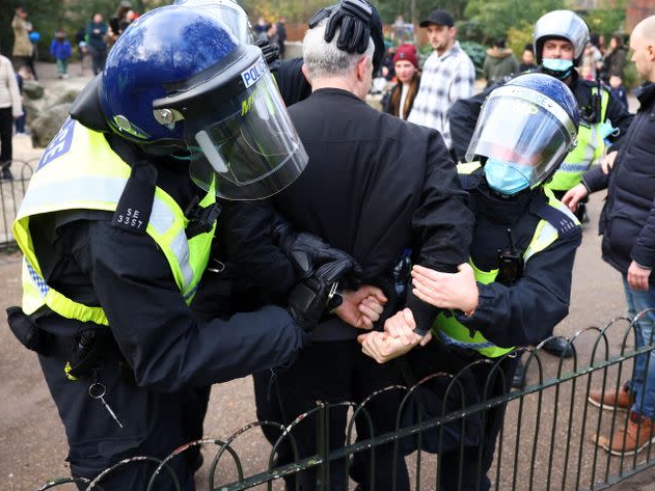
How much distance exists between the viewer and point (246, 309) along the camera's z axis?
2.55 meters

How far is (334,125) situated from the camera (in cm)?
233

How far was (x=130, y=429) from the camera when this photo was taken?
85.4 inches

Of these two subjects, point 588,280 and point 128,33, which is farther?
point 588,280

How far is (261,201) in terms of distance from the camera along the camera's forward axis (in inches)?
89.0

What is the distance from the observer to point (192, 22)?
186cm

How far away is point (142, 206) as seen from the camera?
1.84 meters

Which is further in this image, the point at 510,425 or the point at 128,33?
the point at 510,425

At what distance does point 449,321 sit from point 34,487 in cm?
222

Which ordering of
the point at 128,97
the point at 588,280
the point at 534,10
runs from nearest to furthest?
the point at 128,97 < the point at 588,280 < the point at 534,10

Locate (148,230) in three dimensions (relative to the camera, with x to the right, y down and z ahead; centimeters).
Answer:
(-44, -4, 186)

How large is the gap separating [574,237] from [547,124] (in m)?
0.40

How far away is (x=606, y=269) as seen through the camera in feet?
21.6

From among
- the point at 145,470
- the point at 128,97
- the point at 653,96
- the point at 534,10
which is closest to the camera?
the point at 128,97

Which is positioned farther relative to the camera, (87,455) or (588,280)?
(588,280)

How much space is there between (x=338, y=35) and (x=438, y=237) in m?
0.71

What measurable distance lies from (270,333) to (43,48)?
2445 centimetres

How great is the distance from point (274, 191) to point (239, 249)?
8.7 inches

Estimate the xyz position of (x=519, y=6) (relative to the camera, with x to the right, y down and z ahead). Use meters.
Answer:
(6.63, -8.24, 25.44)

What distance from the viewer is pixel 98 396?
2131mm

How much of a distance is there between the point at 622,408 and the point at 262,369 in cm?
278

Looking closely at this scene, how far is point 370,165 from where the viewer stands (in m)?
2.32

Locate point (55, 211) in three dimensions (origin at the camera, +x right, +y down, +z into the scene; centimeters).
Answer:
(-68, -9, 189)
